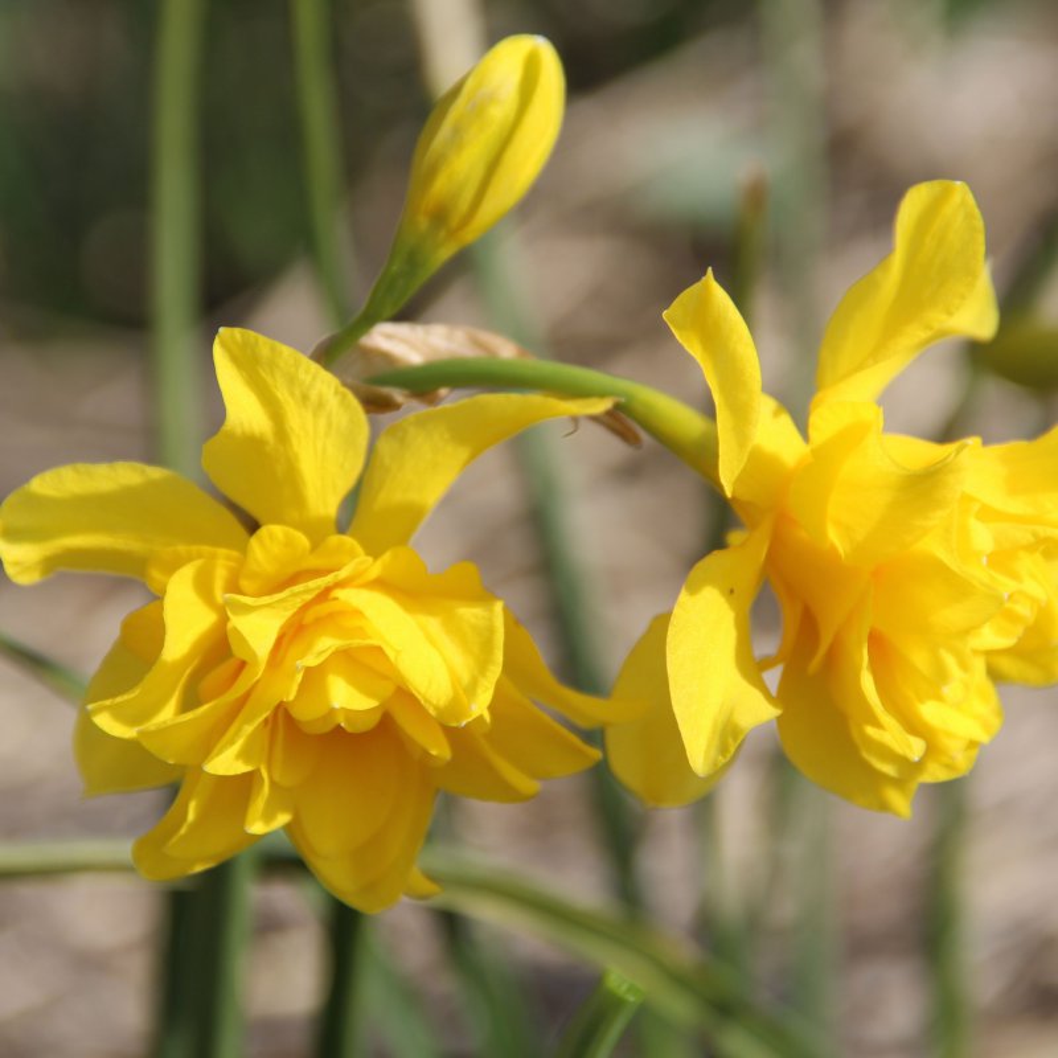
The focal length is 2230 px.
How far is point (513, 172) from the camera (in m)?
0.170
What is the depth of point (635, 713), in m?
0.155
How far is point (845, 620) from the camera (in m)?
0.158
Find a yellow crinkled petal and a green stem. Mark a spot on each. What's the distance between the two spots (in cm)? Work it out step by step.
Yellow crinkled petal: pixel (442, 456), depth ~ 15.3 cm
Green stem: pixel (574, 384), depth ~ 15.5 cm
Offset across the image ~ 1.0 cm
Depth offset = 15.5 - 15.3 = 0.2 cm
Straight-line distance = sqrt(offset across the image**2 + depth offset**2) = sqrt(1.0**2 + 0.2**2) = 1.0 cm
